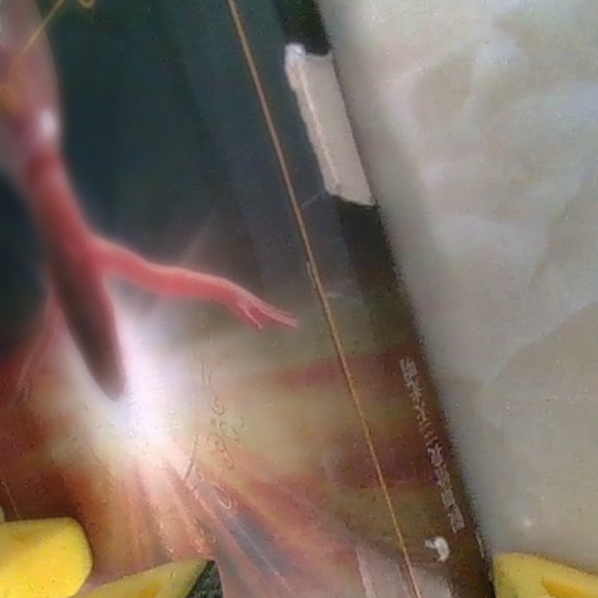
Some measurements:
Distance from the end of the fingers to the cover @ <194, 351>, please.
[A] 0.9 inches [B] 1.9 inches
[B]
